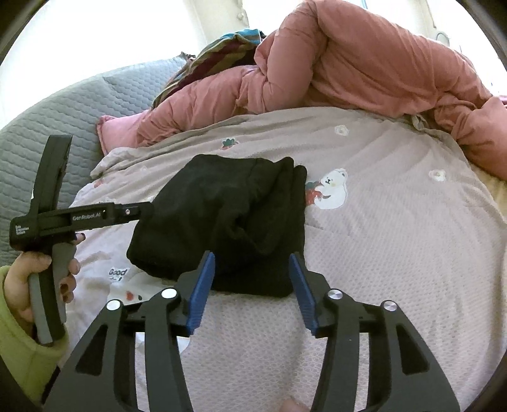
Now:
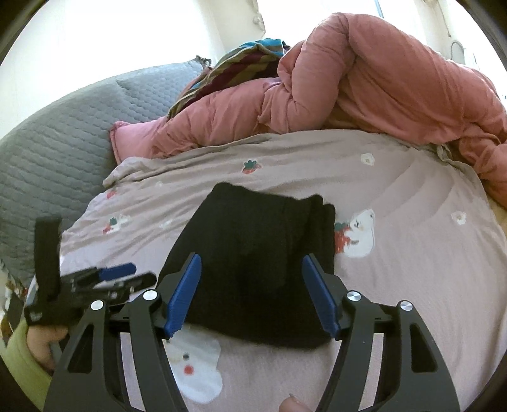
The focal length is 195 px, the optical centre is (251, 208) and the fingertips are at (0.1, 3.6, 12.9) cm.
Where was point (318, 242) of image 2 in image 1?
[286, 196]
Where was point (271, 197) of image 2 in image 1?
[242, 161]
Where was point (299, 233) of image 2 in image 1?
[265, 190]
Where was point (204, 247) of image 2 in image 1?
[176, 212]
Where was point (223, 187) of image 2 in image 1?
[199, 156]
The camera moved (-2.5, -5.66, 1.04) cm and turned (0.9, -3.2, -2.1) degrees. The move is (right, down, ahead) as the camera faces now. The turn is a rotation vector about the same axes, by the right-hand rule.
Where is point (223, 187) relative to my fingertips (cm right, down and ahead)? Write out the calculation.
Match in image 1: (199, 156)
Lens distortion: too large to triangulate
Estimated depth ~ 34.7 cm
Right of the camera ~ -5.1 cm
Down from the camera ~ -3.9 cm
From the fingertips = (right, down, depth) - fingertips = (-5.1, -3.9, 34.7) - (0.1, 3.6, 12.9) = (-5.2, -7.5, 21.8) cm
Between the fingers? no
